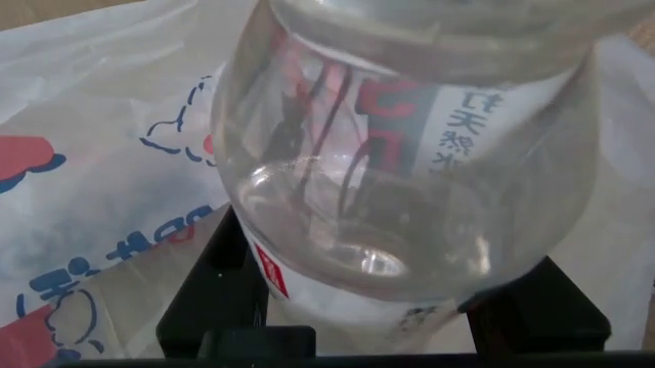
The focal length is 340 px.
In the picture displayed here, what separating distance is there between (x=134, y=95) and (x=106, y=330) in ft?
0.386

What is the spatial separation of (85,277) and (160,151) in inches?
2.85

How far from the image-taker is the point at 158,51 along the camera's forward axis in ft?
0.496

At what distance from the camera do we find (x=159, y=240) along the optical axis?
17.1 centimetres

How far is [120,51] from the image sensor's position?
14.9 cm

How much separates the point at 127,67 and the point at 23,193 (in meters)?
0.071

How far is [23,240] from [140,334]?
0.069m

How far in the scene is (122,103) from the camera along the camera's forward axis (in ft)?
0.505

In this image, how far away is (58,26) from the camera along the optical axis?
5.13 inches

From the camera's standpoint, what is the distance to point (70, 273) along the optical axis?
6.36 inches

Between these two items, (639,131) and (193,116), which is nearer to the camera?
(193,116)

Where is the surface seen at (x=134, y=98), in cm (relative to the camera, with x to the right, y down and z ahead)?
(-8.8, -3.9, 15.4)

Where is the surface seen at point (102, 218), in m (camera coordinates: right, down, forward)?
(-0.110, 0.017, 0.166)

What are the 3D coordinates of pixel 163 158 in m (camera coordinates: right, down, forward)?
(-0.082, -0.012, 0.170)

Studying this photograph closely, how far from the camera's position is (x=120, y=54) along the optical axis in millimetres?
149

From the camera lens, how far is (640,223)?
21.6 cm

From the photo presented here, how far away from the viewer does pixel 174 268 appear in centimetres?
17.9

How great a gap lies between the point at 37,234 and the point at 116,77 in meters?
0.081

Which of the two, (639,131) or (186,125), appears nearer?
(186,125)

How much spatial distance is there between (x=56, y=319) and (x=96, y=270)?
0.032 meters

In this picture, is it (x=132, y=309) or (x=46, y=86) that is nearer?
(x=46, y=86)
